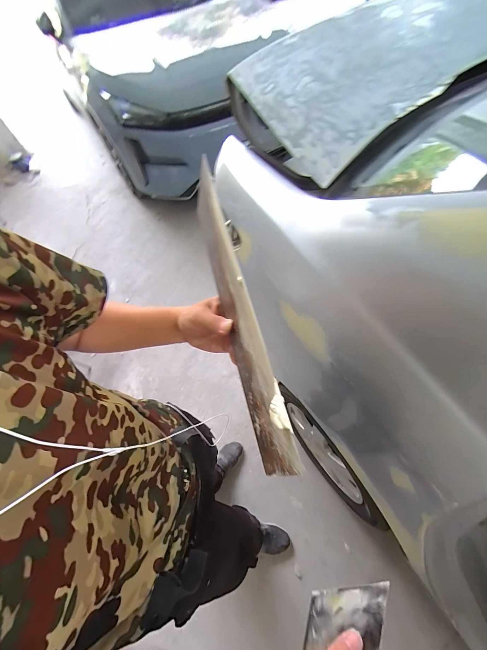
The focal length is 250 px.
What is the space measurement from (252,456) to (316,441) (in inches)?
15.94

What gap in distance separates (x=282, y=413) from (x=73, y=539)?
21.0 cm

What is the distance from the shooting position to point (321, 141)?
20.71 inches

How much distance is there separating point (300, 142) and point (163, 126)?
5.114ft

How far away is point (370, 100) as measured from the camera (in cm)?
59.5

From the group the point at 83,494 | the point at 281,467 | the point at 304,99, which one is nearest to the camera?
the point at 281,467

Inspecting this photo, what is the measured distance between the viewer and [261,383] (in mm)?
224

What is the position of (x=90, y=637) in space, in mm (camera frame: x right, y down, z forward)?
(-170, 349, 278)

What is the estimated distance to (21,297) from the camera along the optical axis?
23.8cm

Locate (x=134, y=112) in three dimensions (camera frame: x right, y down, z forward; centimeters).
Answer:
(-69.6, -136.1, 159.7)

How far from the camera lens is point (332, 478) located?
102.1cm

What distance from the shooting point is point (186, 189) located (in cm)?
189.5

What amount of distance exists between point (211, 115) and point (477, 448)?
6.324 ft

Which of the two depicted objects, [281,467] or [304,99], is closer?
[281,467]

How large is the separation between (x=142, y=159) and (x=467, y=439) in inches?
88.33

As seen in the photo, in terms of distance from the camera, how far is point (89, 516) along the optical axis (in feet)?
0.780

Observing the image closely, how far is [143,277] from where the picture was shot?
2.007 metres

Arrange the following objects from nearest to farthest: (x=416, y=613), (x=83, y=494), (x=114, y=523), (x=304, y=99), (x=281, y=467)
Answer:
1. (x=281, y=467)
2. (x=83, y=494)
3. (x=114, y=523)
4. (x=304, y=99)
5. (x=416, y=613)

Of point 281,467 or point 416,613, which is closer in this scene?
point 281,467

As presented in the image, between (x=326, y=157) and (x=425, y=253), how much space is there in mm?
293

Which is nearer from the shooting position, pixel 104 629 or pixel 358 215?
pixel 104 629

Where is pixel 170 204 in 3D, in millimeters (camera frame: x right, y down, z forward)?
(-592, -978, 2021)

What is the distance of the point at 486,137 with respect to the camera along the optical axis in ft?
2.288
